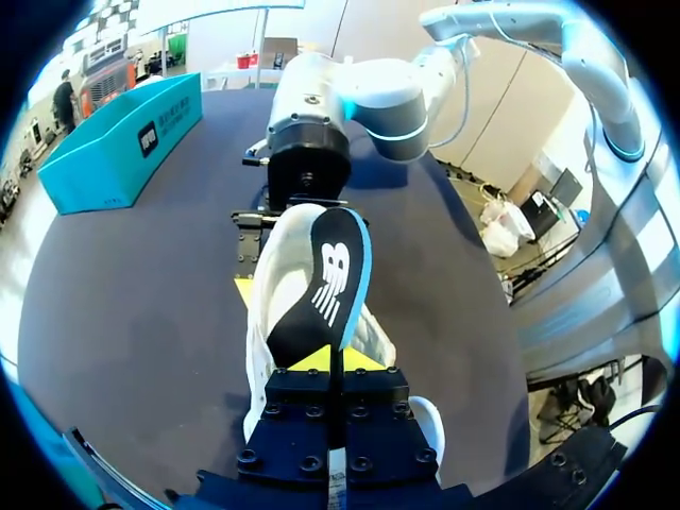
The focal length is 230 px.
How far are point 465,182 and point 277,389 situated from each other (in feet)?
8.976

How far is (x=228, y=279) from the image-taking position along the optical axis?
0.232m

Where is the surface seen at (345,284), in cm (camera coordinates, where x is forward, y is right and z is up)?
(11.8, 0.4, -1.3)

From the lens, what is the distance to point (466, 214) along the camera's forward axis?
41.2 centimetres

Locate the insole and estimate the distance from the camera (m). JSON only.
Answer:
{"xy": [324, 288], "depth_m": 0.127}

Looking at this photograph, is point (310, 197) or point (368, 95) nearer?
point (310, 197)

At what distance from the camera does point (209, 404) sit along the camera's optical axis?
0.156 metres

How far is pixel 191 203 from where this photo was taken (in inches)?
10.93

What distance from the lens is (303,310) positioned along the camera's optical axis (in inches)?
5.22

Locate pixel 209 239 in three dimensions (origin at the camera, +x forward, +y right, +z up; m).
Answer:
(0.253, -0.164, 0.027)

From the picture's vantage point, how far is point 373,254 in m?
0.296

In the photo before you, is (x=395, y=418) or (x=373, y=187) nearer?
(x=395, y=418)

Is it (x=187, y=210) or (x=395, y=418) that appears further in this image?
(x=187, y=210)

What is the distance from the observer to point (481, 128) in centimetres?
163.6

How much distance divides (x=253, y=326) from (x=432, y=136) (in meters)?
2.386

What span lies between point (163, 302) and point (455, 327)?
1.191 ft

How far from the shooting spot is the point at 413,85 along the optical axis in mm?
200

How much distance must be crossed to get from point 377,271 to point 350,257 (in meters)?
0.170
